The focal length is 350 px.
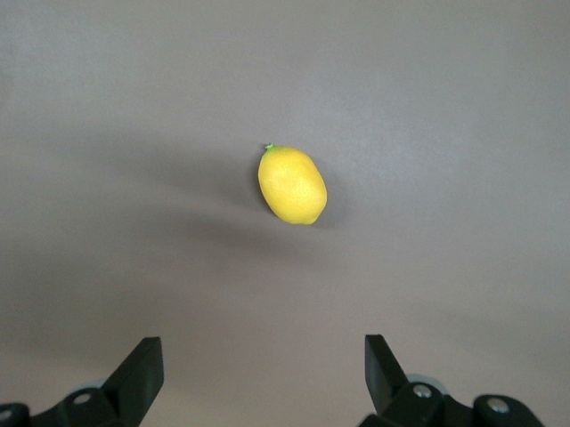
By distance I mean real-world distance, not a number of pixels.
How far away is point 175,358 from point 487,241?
40.3 cm

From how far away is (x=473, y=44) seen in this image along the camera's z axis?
362mm

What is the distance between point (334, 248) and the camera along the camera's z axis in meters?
0.403

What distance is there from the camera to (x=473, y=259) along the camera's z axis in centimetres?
40.0

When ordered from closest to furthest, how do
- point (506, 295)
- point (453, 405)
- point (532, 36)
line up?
1. point (453, 405)
2. point (532, 36)
3. point (506, 295)

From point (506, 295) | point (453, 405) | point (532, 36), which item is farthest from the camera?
point (506, 295)

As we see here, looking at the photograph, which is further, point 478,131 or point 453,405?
point 478,131

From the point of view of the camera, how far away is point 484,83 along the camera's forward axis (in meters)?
0.368

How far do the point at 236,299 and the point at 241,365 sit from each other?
0.286 feet

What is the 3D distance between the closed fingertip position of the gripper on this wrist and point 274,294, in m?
0.252

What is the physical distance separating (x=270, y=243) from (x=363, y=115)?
0.178 meters

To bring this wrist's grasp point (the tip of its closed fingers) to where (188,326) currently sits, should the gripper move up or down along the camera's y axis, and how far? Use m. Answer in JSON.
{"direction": "down", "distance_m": 0.078}

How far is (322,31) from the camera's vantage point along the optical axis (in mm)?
365

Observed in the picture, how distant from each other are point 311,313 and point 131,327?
0.731 ft

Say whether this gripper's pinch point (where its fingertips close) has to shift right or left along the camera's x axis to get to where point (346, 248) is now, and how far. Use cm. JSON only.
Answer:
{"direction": "right", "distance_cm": 8.0}

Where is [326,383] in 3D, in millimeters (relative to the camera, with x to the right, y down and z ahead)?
(49, 212, 430)

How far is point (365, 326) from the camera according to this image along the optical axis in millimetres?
416

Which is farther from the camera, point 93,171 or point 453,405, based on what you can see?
point 93,171

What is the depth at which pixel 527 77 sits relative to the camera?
366 mm

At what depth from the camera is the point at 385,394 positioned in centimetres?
11.8

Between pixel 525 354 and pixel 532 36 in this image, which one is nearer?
pixel 532 36

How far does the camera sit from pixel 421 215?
1.291ft

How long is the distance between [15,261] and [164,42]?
0.315 metres

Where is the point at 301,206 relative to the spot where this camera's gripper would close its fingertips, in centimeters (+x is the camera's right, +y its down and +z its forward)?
(2.5, -6.8, 18.1)

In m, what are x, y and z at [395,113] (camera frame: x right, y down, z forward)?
(0.119, -0.111, 0.376)

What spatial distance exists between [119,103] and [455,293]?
444 millimetres

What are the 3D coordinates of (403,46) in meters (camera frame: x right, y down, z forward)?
(0.124, -0.180, 0.365)
